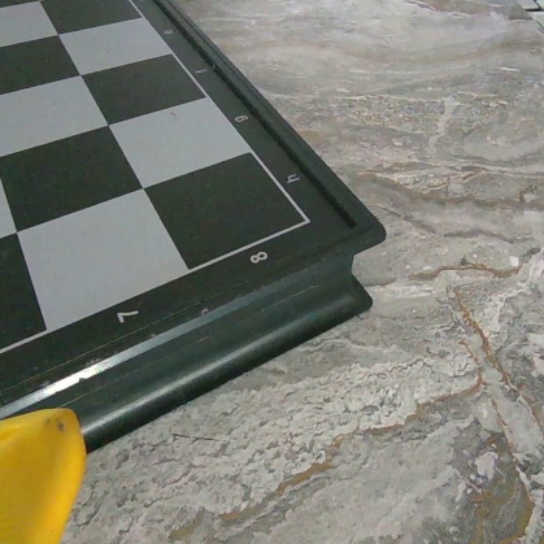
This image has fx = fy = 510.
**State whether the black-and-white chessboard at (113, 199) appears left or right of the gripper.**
left

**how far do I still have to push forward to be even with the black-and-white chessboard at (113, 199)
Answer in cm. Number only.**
8.5

